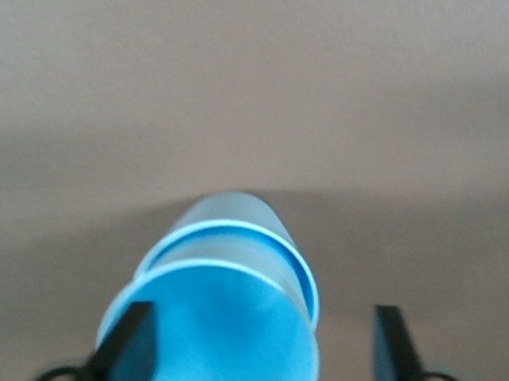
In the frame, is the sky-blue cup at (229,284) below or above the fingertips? above
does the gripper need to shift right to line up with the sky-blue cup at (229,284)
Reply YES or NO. NO
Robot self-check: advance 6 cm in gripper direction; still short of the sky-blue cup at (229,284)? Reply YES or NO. YES
